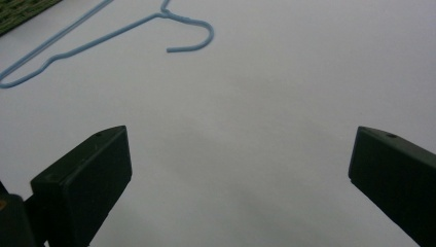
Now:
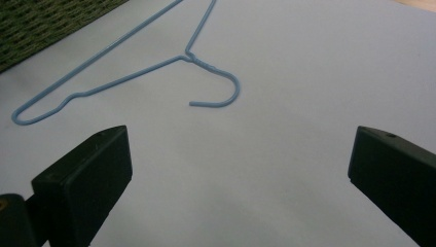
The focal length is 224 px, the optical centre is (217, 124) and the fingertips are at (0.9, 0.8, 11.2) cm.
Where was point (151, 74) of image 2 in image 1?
[130, 32]
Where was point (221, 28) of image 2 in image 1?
out of view
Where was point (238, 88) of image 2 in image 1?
[212, 33]
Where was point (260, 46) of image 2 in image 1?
out of view
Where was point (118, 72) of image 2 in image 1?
[98, 33]
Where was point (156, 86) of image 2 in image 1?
[135, 41]
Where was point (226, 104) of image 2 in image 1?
[200, 47]
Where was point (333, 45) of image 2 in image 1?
out of view
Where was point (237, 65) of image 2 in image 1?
[210, 14]
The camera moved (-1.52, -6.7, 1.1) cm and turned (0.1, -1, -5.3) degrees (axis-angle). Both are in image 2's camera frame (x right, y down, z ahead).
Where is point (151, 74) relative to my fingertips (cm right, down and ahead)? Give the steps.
In image 1: (130, 32)
Lens distortion: small
Without the rotation = (130, 32) rotated by (-0.1, 1, 5.3) degrees = (143, 26)
Disparity in y = 26 - 74 = -48 px
Pixels from centre = 26 - 124 = -98 px
Depth = (focal length × move down - pixels from centre × move ahead) / disparity = (224 × (-6.7) - (-98) × 1.1) / (-48) = (-1500.8 - (-107.8)) / (-48) = -1393 / (-48) = 29.0 cm
Right of the camera = (x - centre x) × depth / focal length = (151 - 217) × 29.0 / 224 = -8.5 cm
Down from the camera = (y - centre y) × depth / focal length = (74 - 124) × 29.0 / 224 = -6.5 cm
Offset = (right, down, depth) - fingertips = (-8.5, -6.5, 29.0) - (0.9, 0.8, 11.2) = (-9.4, -7.3, 17.8) cm
Between the fingers? no
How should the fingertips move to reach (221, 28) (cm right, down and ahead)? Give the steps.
In image 1: out of view, so can't triangulate
Estimated depth ≈ 31.6 cm
Right of the camera = (x - centre x) × depth / focal length = (221 - 217) × 31.6 / 224 = 0.6 cm
Down from the camera = (y - centre y) × depth / focal length = (28 - 124) × 31.6 / 224 = -13.5 cm
Offset = (right, down, depth) - fingertips = (0.6, -13.5, 31.6) - (0.9, 0.8, 11.2) = (-0.3, -14.3, 20.4) cm
Between the fingers? no
